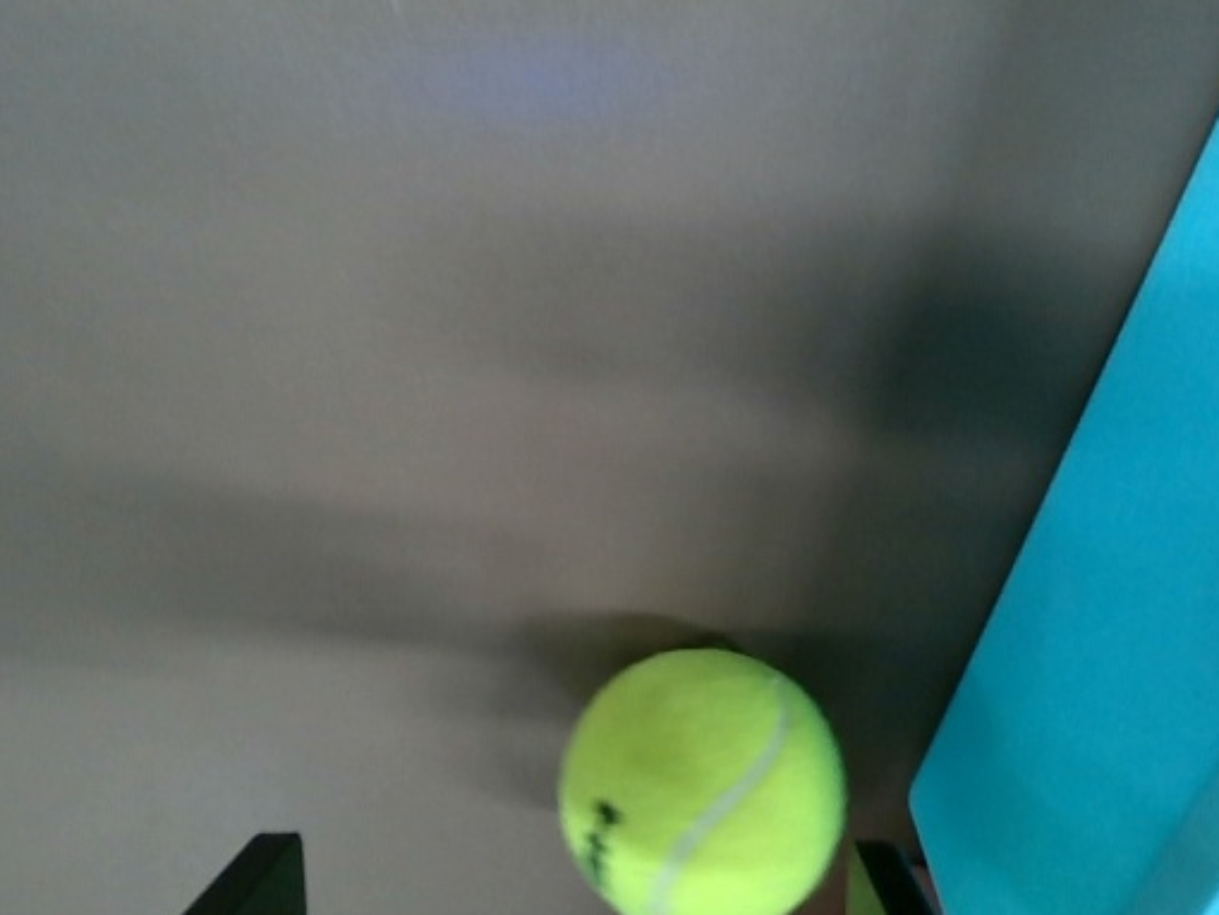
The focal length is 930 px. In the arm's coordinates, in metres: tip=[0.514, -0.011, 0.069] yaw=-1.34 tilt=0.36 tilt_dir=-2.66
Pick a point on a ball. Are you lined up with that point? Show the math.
Ball: at (702, 789)
Spot straight below the gripper: (570, 636)
Error right in the picture ≈ 0.024 m
Error up in the picture ≈ -0.006 m
Picture right, in the arm's axes = (cos(yaw), sin(yaw)) = (cos(-1.34), sin(-1.34)) = (0.229, -0.973)
Picture up, in the arm's axes = (-sin(yaw), cos(yaw)) = (0.973, 0.229)
Move = error right × picture right + error up × picture up = 0.024 × (0.229, -0.973) + (-0.006) × (0.973, 0.229) = (0.000, -0.025) m
New position = tip + move = (0.514, -0.011) + (0.000, -0.025) = (0.514, -0.036) m
Distance to move = √(0.000² + (-0.025)²) = 0.025 m
Lined up (within 0.02 m)? 0.025 ≥ 0.02, so no
